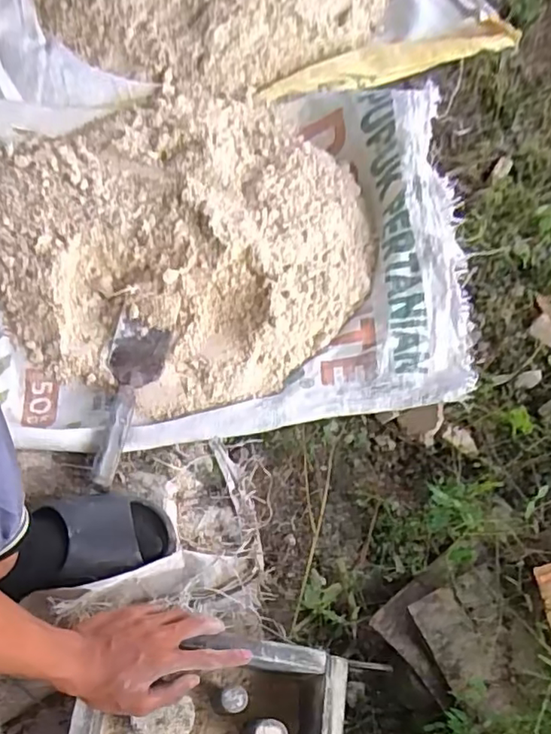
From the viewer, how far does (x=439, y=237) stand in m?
0.85

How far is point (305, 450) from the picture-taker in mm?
742

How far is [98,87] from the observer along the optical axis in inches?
37.60

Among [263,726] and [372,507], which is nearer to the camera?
[263,726]

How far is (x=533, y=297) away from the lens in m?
0.92

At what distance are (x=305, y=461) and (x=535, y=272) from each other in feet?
1.39

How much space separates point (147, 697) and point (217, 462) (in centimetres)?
32.9

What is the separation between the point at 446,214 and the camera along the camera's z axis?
87.4 cm

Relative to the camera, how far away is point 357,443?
0.79 metres

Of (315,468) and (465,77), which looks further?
(465,77)

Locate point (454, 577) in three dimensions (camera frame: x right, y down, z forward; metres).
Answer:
(0.199, 0.244, 0.654)

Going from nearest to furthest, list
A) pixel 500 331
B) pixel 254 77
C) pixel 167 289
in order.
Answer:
pixel 167 289, pixel 500 331, pixel 254 77

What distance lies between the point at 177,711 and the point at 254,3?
956mm

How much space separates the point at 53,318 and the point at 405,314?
439mm

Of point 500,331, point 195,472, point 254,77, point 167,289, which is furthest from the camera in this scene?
point 254,77

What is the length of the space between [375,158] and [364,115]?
0.196 ft

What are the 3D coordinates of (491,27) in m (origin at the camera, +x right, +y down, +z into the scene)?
(0.279, -0.425, 1.093)

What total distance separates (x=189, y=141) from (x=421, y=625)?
67.0cm

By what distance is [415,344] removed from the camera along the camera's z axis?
806mm

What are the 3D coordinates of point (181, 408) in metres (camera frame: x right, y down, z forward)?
(-0.121, 0.062, 0.733)

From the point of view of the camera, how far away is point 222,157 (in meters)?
0.89

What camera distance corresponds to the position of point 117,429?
66.9 centimetres

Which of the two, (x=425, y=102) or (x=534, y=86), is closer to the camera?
(x=425, y=102)
